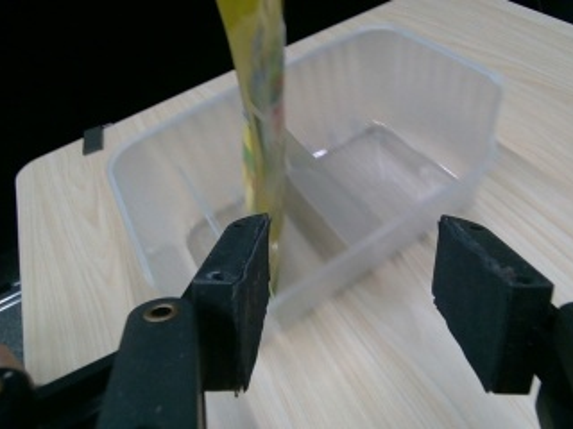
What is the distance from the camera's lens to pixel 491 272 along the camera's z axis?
7.4cm

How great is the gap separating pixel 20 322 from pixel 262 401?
1.183m

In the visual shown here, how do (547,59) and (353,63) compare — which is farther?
(547,59)

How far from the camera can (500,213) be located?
0.906 feet

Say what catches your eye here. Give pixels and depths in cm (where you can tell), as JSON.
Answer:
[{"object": "yellow spouted pouch", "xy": [260, 108], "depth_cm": 15.6}, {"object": "clear plastic container", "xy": [475, 145]}]

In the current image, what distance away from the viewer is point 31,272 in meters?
0.342

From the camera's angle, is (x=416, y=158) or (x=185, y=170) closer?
(x=185, y=170)

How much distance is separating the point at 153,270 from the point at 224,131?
5.32 inches

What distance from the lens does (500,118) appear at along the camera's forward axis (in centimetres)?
33.7

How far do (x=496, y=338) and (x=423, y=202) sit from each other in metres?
0.173

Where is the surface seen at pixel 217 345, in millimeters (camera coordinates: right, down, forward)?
(-13, 25, 75)

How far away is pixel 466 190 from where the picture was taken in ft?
0.853

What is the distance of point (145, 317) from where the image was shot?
0.068m

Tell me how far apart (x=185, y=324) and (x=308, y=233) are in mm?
241

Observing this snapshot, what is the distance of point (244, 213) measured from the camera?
0.331 m

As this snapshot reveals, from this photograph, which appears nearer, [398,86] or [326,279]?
[326,279]

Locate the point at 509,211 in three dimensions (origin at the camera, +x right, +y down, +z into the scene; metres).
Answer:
(0.165, -0.002, 0.276)

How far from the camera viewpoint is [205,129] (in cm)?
29.2
